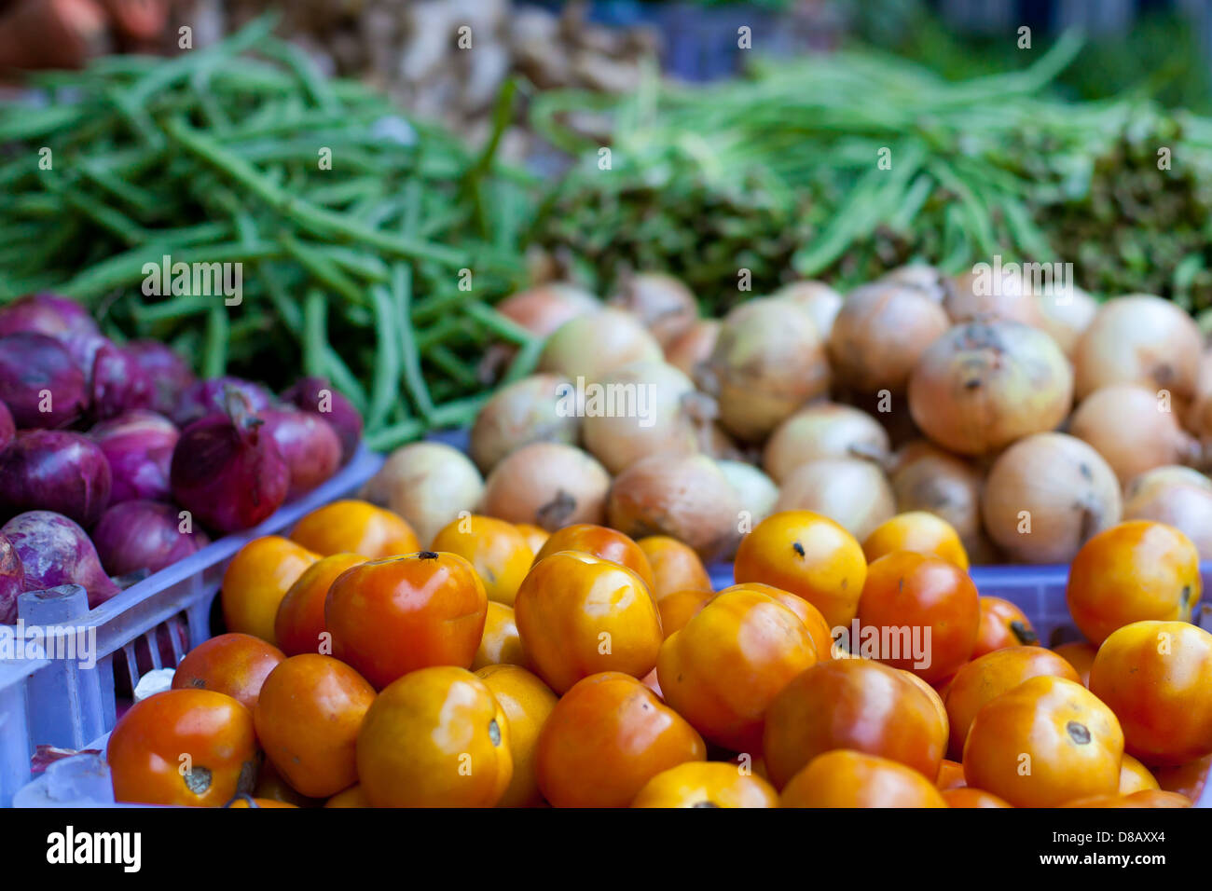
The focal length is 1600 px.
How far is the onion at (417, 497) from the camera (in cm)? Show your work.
Edges: (463, 452), (404, 520)
Real size ≈ 5.0 cm
Size in the image = √((463 − 404)² + (520 − 452)²) = 90 px
Distance from the camera = focal length × real size / size in the image = 1600 × 5.0 / 90 = 88.9 cm
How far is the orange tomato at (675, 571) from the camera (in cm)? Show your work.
Edges: (638, 541), (711, 591)
Real size ≈ 4.1 cm
Size in the image = √((711 − 638)² + (591 − 541)²) = 88 px
Distance from the camera = focal length × real size / size in the image = 1600 × 4.1 / 88 = 74.5 cm
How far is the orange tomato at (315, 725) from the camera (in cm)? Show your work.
Edges: (315, 654), (315, 798)
Real size ≈ 5.2 cm
Size in the image = 798 − 654 = 144 px
Distance from the camera = focal length × real size / size in the image = 1600 × 5.2 / 144 = 57.8 cm
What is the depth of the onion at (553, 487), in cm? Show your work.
Edges: (485, 487), (609, 487)
Real size ≈ 6.7 cm
Size in the image = 609 − 485 = 124 px
Distance from the camera = focal length × real size / size in the image = 1600 × 6.7 / 124 = 86.5 cm
